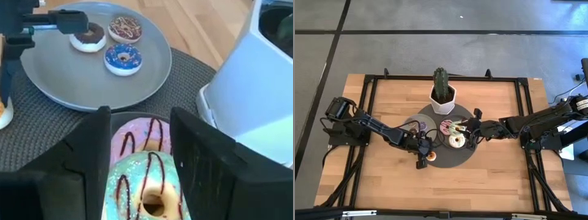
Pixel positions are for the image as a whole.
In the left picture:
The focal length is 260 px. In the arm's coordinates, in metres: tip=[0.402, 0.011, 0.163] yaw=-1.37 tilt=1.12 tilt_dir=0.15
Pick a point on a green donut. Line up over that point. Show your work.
Green donut: at (141, 187)
Spot straight below the gripper: (117, 210)
Gap right in the image ≈ 0.019 m
Gap up in the image ≈ 0.018 m
Image right, in the arm's axes = (cos(yaw), sin(yaw)) = (cos(-1.37), sin(-1.37)) = (0.199, -0.980)
Image up, in the arm's axes = (-sin(yaw), cos(yaw)) = (0.980, 0.199)
Move = gap right · image right + gap up · image up = 0.019 · (0.199, -0.980) + 0.018 · (0.980, 0.199) = (0.021, -0.015) m
Target = tip + move = (0.402, 0.011) + (0.021, -0.015) = (0.423, -0.004) m
Length of the move = √(0.021² + (-0.015)²) = 0.026 m
Lined up before moving (within 0.02 m)? 0.026 ≥ 0.02, so no
